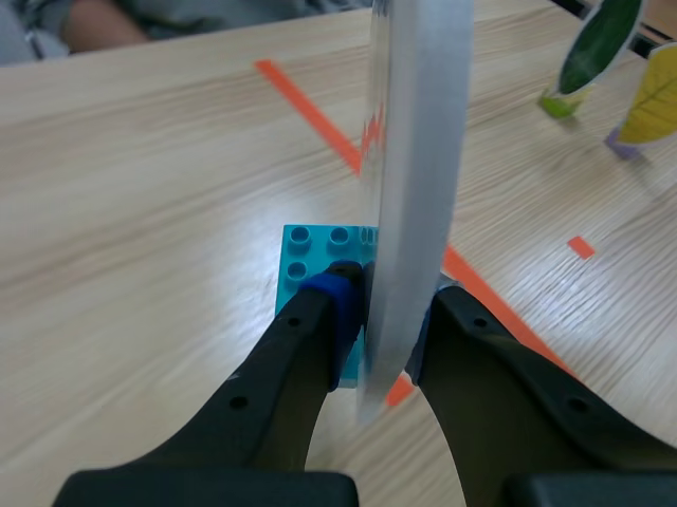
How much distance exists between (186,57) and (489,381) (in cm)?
40.7

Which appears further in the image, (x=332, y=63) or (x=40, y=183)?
(x=332, y=63)

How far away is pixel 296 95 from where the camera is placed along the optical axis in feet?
1.271

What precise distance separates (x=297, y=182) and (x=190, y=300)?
126mm

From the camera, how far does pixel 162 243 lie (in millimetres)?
274

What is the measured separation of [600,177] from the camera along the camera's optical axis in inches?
16.02

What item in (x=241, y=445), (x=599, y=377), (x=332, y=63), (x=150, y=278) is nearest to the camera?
(x=241, y=445)

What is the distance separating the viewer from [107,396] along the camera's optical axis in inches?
8.55

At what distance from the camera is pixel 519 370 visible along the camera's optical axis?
0.092m

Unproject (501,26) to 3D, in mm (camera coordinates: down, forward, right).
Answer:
(-315, 549, 213)

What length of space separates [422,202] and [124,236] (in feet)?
0.816

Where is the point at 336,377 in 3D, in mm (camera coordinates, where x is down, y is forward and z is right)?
(39, 142, -2)

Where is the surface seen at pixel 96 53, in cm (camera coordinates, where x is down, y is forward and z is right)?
(-18.8, 36.9, -22.0)

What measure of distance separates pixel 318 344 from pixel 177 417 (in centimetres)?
14.0

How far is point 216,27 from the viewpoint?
51.3 centimetres

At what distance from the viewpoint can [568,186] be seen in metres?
0.389

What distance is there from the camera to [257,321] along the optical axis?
0.840ft

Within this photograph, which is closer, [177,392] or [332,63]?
[177,392]

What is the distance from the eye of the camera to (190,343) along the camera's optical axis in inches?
9.50

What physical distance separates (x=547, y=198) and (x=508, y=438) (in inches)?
13.06

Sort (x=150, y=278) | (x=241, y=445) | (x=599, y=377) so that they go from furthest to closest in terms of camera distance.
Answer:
(x=599, y=377) → (x=150, y=278) → (x=241, y=445)

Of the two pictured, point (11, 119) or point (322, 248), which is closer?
point (322, 248)

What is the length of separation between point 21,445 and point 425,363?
20.0cm
